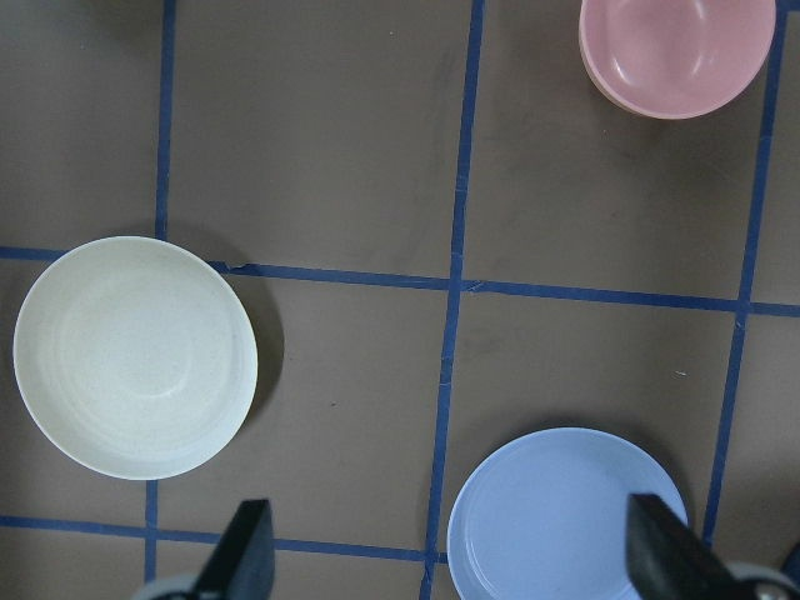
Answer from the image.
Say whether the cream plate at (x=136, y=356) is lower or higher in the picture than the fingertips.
higher

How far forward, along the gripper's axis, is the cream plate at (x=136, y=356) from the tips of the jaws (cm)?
32.9

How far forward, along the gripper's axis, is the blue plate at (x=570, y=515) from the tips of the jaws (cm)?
32.3

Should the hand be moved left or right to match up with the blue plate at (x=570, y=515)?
right

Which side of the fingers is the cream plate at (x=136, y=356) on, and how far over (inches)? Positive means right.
-9.3

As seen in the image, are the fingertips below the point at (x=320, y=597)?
no

